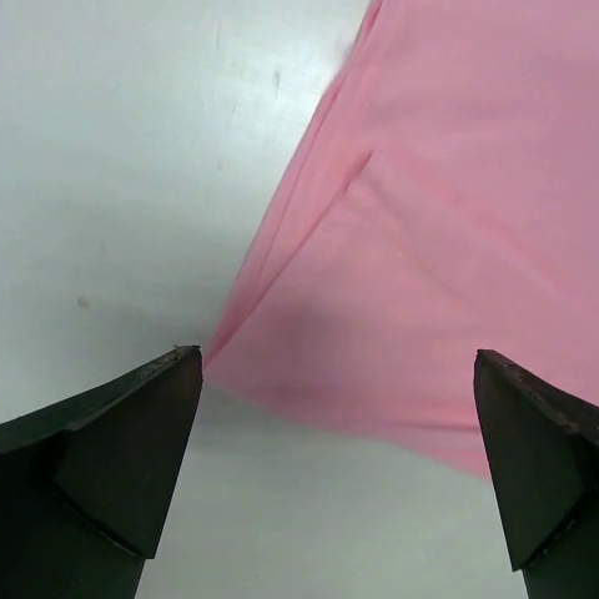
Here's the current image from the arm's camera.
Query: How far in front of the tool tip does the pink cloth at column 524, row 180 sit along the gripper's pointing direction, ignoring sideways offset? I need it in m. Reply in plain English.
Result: The pink cloth at column 524, row 180 lies ahead of the gripper tips, along the gripper axis, by 0.146 metres.
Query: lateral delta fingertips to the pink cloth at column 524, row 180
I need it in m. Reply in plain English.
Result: Compared with the fingertips, the pink cloth at column 524, row 180 sits off to the side by 0.101 metres to the right.
